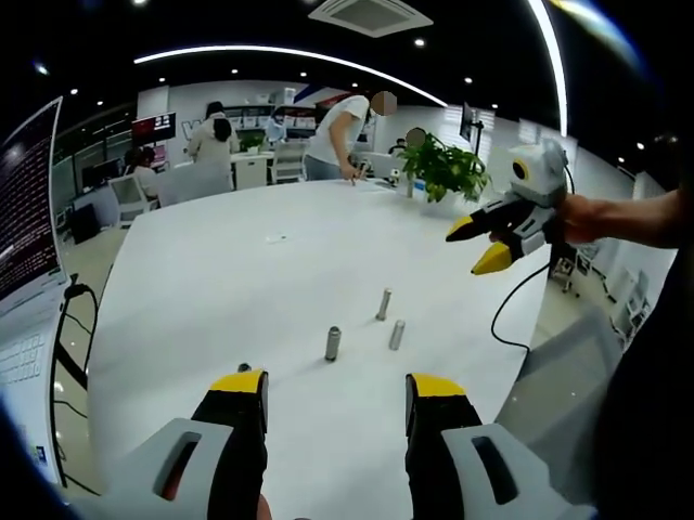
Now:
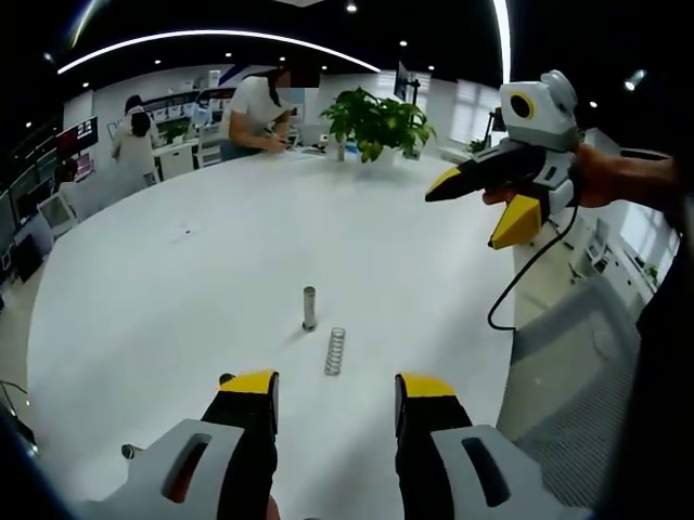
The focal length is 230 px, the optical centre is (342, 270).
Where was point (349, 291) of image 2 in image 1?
[410, 300]
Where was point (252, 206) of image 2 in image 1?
[336, 227]
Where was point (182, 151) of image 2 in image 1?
[257, 161]
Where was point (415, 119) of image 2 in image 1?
[477, 166]
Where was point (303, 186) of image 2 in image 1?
[377, 217]
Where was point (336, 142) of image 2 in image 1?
[407, 179]
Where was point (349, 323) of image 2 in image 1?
[408, 319]
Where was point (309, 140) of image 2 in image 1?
[380, 172]
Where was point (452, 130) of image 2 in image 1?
hidden
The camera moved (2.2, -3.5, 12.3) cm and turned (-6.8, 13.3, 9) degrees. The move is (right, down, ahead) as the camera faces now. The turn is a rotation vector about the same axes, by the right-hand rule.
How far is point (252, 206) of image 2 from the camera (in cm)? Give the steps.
Same point in image 1: (336, 227)
Lens distortion: too large to triangulate
Depth ≈ 50.0 cm
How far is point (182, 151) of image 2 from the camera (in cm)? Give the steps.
Same point in image 1: (257, 161)
Lens distortion: too large to triangulate
Depth ≈ 194.3 cm
